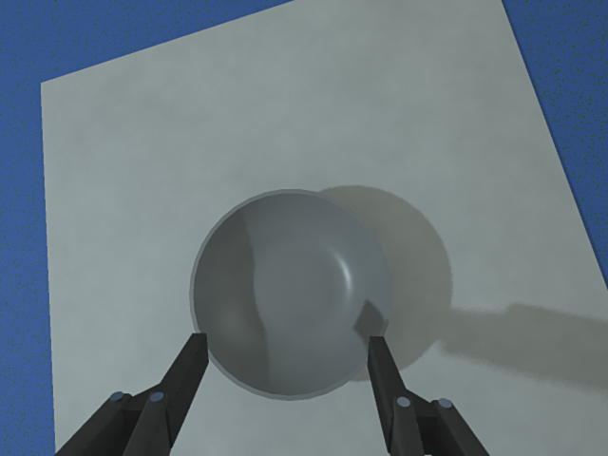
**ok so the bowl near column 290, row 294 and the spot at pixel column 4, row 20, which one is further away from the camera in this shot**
the spot at pixel column 4, row 20

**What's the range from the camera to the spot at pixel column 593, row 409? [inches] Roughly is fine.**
approx. 8 in

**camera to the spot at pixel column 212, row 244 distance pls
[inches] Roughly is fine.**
approx. 9 in

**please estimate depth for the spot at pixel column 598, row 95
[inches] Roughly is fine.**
approx. 10 in

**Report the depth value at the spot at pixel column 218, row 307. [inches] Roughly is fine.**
approx. 10 in

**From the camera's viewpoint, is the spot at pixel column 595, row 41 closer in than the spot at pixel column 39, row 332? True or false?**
true

